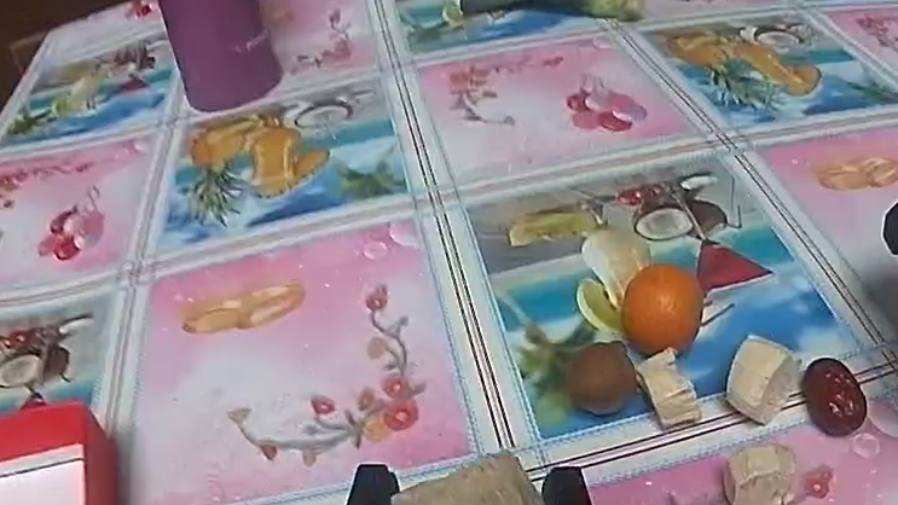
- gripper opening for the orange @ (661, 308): 1.1 inches
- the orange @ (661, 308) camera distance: 9.6 inches
